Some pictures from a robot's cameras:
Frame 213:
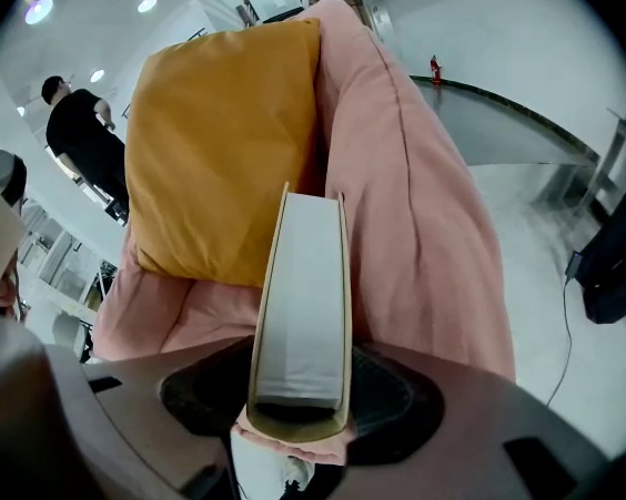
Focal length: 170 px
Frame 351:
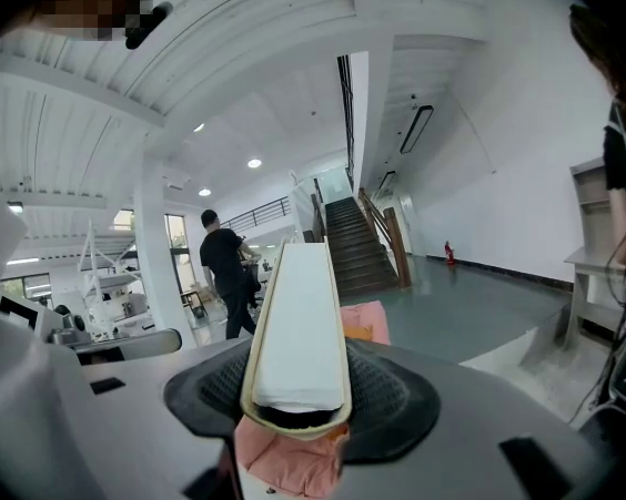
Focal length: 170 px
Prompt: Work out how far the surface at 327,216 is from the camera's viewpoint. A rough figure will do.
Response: 5.77m.

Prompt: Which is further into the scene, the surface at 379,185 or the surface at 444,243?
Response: The surface at 379,185.

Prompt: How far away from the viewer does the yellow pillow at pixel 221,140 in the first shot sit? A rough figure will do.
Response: 0.19m.

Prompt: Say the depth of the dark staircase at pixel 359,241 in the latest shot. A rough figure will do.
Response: 4.04m.

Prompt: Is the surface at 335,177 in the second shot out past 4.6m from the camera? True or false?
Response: True.

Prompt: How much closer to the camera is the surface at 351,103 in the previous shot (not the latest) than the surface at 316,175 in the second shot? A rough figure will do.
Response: 7.25m.

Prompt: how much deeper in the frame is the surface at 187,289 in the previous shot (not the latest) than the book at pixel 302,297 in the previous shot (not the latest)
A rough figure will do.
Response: 0.25m.

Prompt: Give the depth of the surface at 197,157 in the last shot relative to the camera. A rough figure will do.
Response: 4.96m.

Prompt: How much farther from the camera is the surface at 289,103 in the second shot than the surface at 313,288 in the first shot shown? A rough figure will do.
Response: 4.09m.

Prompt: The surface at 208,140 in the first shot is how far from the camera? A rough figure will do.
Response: 0.19m.

